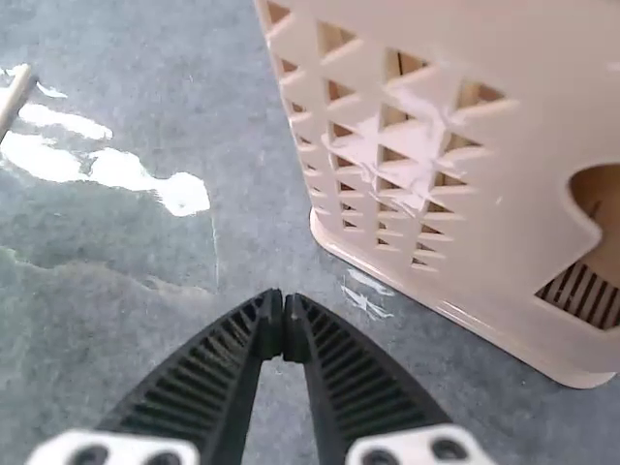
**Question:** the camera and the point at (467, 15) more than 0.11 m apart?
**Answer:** no

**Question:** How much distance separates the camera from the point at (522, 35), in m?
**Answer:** around 0.066 m

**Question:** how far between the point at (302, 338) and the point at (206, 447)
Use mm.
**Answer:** around 40 mm

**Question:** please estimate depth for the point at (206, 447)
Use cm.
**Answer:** around 7.6 cm

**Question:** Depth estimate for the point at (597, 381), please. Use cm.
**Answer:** around 17.2 cm

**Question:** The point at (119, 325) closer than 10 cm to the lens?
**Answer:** no

